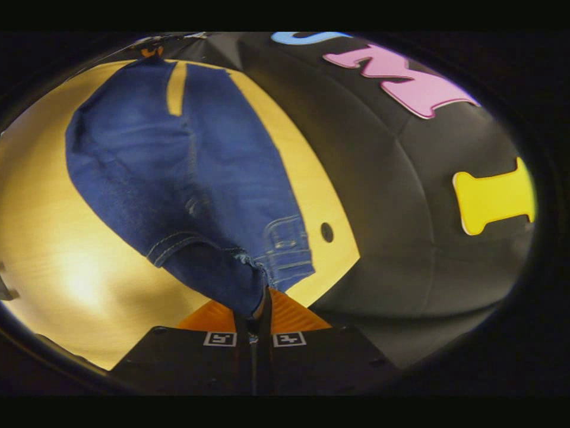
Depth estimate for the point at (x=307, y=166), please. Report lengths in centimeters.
The point at (x=307, y=166) sits about 48.1 cm away.
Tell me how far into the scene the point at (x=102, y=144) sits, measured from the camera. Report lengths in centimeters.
12.8 cm from the camera.
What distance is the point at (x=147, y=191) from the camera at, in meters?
It's roughly 0.160 m from the lens.
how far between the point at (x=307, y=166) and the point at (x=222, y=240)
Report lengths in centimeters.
I get 34.1 cm.
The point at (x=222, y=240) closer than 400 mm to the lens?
Yep.
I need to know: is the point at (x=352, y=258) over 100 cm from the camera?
Nope.
